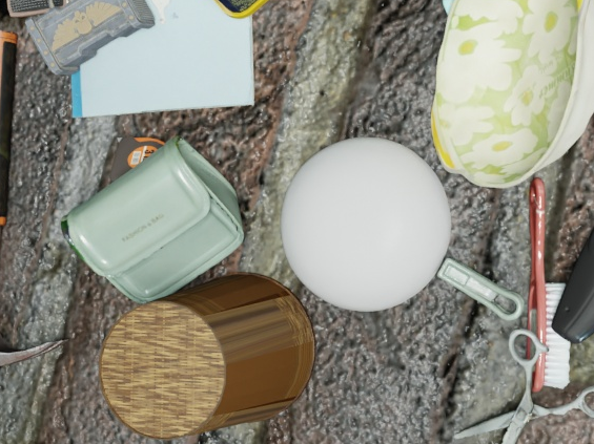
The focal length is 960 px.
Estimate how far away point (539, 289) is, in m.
0.759
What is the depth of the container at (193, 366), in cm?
77.0
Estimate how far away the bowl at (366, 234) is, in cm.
80.7
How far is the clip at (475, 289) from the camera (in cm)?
78.8
